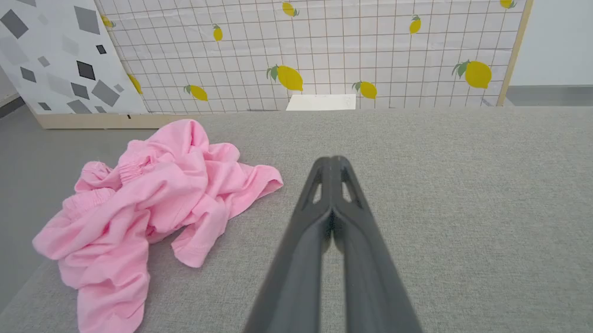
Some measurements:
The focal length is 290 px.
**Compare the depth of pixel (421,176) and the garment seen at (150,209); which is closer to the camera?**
The garment seen at (150,209)

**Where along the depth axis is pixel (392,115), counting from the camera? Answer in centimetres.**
~40.6 centimetres

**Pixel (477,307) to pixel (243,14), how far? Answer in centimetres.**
~87.0 centimetres

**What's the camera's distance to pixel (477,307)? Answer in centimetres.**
~19.9 centimetres

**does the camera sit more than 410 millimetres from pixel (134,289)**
No

